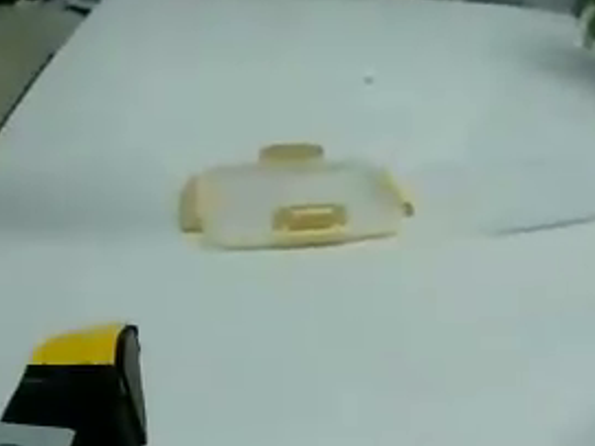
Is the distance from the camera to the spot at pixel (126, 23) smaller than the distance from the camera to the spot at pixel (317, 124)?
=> no
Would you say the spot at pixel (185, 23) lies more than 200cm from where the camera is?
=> no
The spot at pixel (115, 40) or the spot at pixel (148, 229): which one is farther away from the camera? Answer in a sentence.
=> Comparing how far the spot at pixel (115, 40) and the spot at pixel (148, 229) are from the camera, the farther is the spot at pixel (115, 40).
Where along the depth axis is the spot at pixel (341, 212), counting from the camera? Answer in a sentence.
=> The spot at pixel (341, 212) sits 37.4cm from the camera.
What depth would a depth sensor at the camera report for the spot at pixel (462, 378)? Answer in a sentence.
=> The spot at pixel (462, 378) lies at roughly 28.4cm from the camera.
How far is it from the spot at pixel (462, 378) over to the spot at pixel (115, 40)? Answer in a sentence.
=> A string stretched from the spot at pixel (462, 378) to the spot at pixel (115, 40) would measure 73.0cm.
